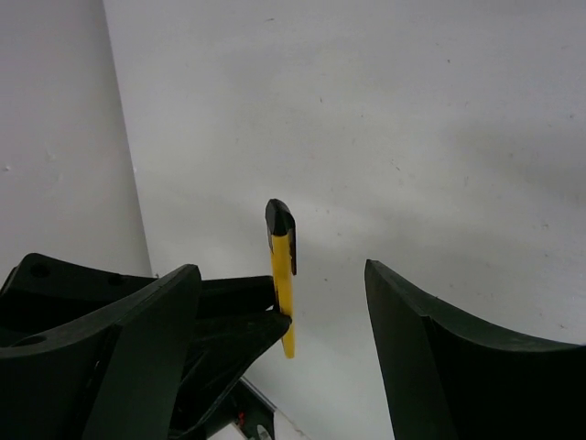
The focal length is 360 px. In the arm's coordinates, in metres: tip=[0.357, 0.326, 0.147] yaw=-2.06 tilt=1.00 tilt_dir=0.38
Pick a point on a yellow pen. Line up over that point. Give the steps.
Yellow pen: pixel (277, 214)
Going straight down, the gripper lands at: (283, 268)
Offset right in the picture ~ 0.006 m
Offset up in the picture ~ 0.026 m
Picture right, in the arm's axes = (cos(yaw), sin(yaw)) = (cos(-2.06), sin(-2.06)) = (-0.470, -0.883)
Picture up, in the arm's axes = (-sin(yaw), cos(yaw)) = (0.883, -0.470)
Move = offset right * picture right + offset up * picture up = 0.006 * (-0.470, -0.883) + 0.026 * (0.883, -0.470) = (0.020, -0.018) m
Goal = tip + move = (0.357, 0.326) + (0.020, -0.018) = (0.377, 0.308) m
Length of the move = sqrt(0.020**2 + (-0.018)**2) = 0.027 m
Lined up before moving (within 0.02 m)? 0.027 >= 0.02, so no
